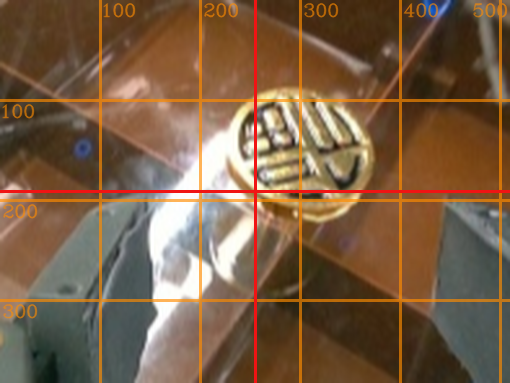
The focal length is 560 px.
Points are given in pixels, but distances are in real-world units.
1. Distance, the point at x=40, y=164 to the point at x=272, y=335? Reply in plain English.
Straight-line distance, the point at x=40, y=164 to the point at x=272, y=335: 11.3 cm.
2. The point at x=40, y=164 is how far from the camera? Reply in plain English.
Along the camera's viewing axis, the point at x=40, y=164 is 22.2 cm out.
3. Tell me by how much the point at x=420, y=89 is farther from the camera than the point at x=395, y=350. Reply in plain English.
Depth-wise, the point at x=420, y=89 exceeds the point at x=395, y=350 by 6.4 cm.
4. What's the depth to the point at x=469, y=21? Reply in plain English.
The point at x=469, y=21 sits 22.2 cm from the camera.
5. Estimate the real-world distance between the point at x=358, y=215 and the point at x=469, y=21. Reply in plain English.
The direct distance between the point at x=358, y=215 and the point at x=469, y=21 works out to 8.7 cm.
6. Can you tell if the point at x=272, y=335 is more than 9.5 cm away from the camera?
yep
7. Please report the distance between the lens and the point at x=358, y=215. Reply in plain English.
The camera sees the point at x=358, y=215 at a depth of 22.1 cm.
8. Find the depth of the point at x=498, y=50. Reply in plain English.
From where the picture was taken, the point at x=498, y=50 is about 22.4 cm away.
